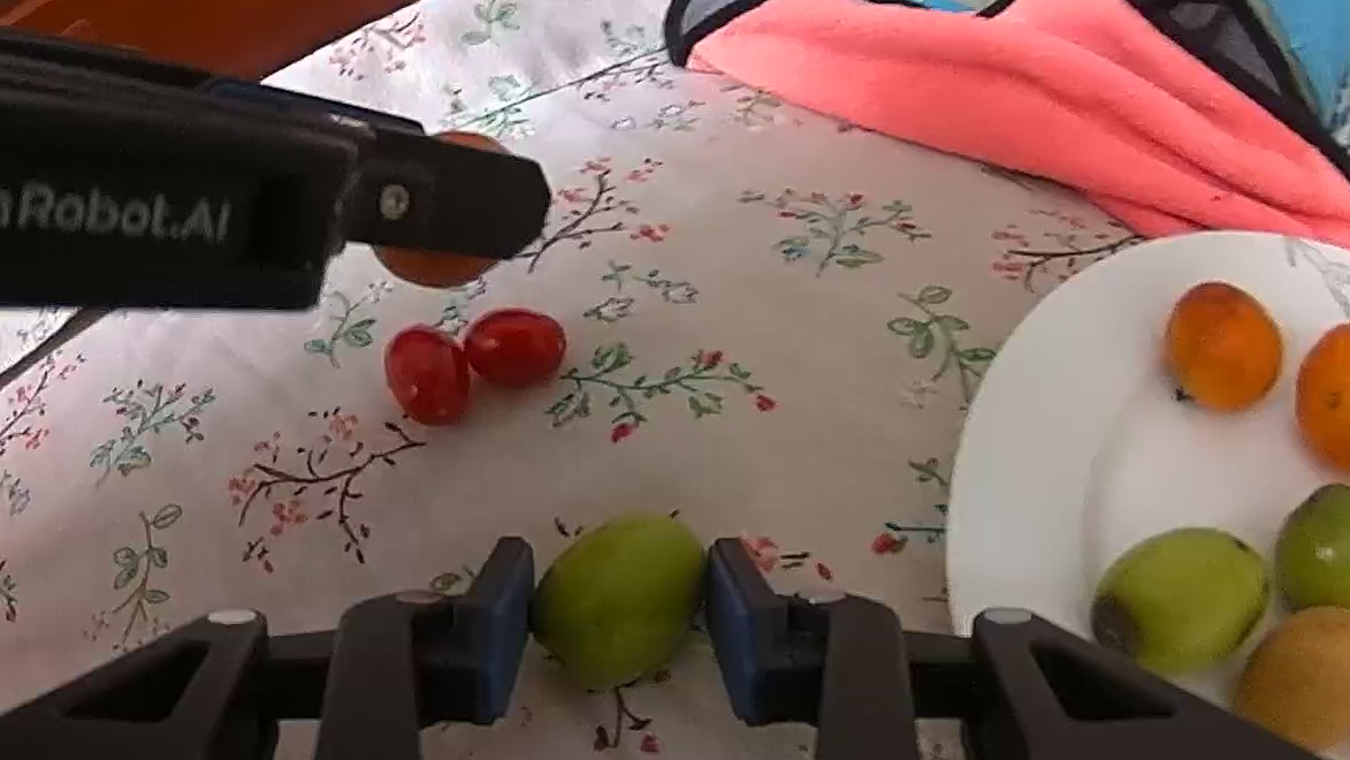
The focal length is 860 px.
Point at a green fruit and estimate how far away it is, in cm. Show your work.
Pixel: (618, 598)
Edges: (557, 660), (696, 536)
Size in the image = √((696 - 557)² + (660 - 536)²) = 186 px
Physical size ≈ 3.1 cm
Depth = focal length × physical size / size in the image = 860 × 3.1 / 186 = 14.3 cm
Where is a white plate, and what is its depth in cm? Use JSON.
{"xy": [1019, 448], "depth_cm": 16.6}
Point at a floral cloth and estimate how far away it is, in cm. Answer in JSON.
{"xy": [800, 275], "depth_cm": 23.5}
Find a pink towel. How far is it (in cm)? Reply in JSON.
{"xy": [1030, 91], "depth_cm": 24.6}
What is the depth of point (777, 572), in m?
0.17
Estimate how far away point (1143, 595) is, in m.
0.12
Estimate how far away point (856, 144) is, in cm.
28.0
